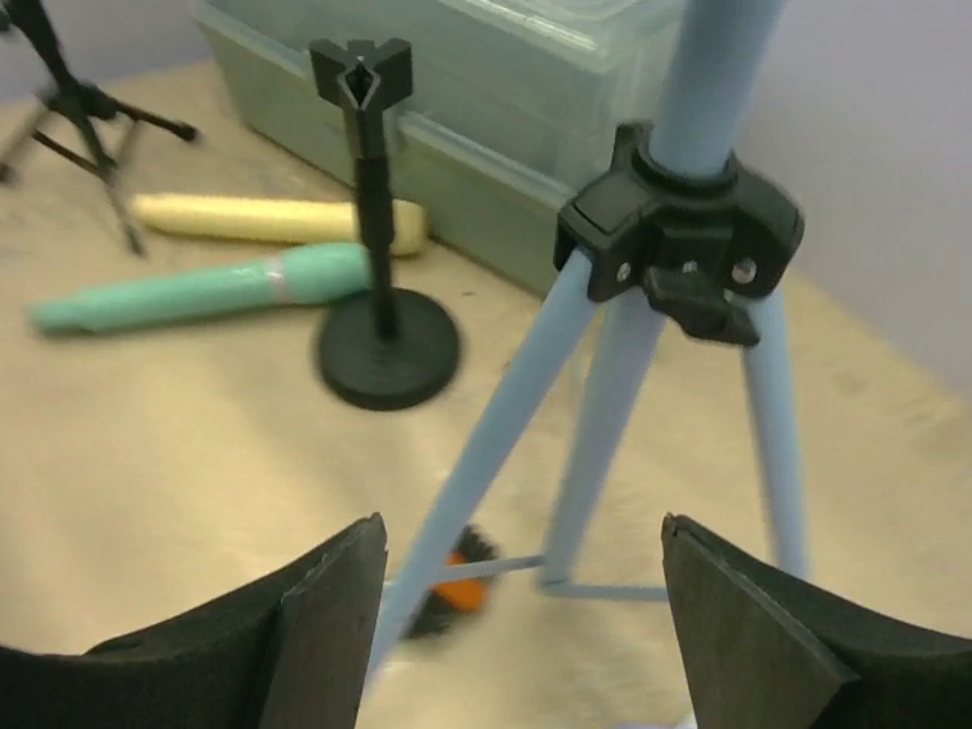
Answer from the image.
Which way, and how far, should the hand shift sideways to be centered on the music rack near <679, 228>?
About 3.8 centimeters right.
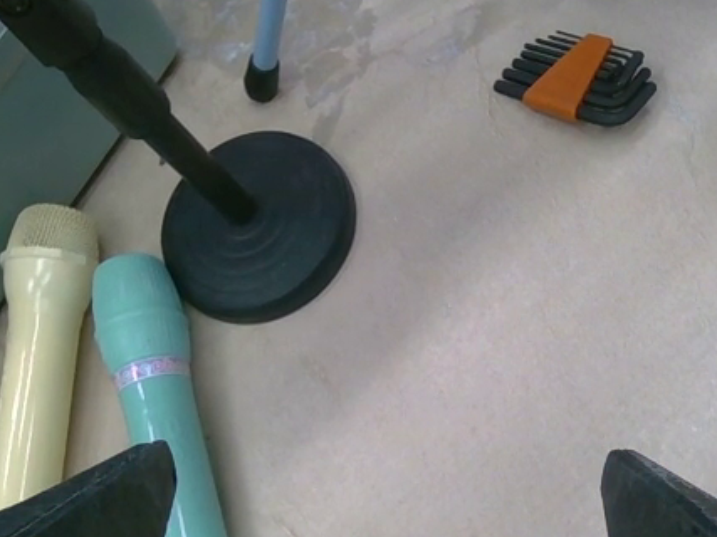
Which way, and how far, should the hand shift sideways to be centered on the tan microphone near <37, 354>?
About 19.1 centimeters left.
